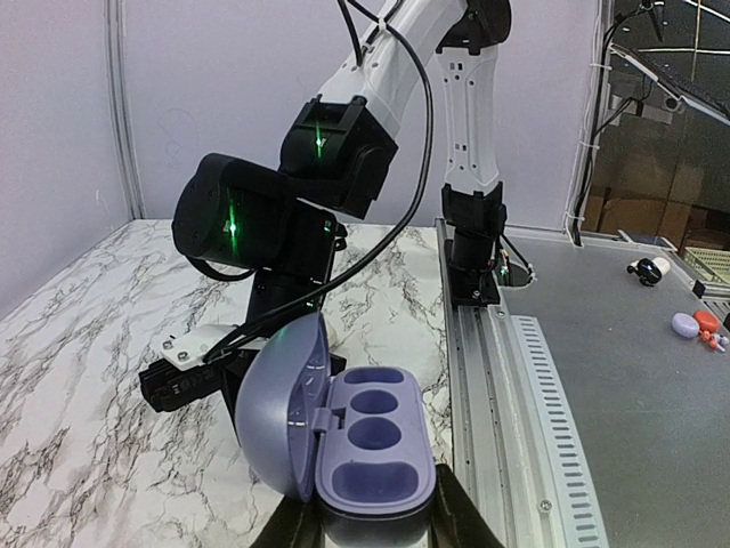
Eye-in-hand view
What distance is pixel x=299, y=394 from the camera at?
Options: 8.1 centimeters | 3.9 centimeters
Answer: 8.1 centimeters
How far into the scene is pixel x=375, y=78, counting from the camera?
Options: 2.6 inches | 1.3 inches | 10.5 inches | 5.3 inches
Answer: 10.5 inches
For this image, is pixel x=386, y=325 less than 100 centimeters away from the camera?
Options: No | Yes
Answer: Yes
